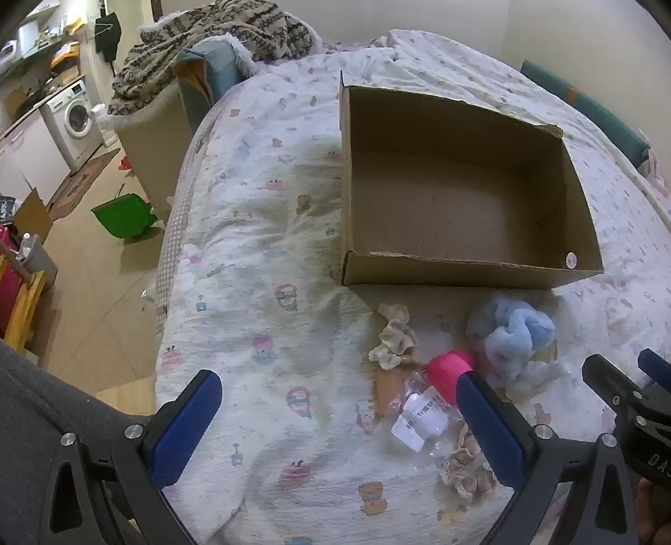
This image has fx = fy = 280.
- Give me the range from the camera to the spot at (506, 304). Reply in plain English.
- Its depth is about 20.9 centimetres.
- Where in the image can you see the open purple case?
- This photo doesn't show any open purple case.
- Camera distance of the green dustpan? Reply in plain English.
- Estimated at 84.3 centimetres.
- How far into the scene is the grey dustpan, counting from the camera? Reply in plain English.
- No grey dustpan in view, so I can't say.
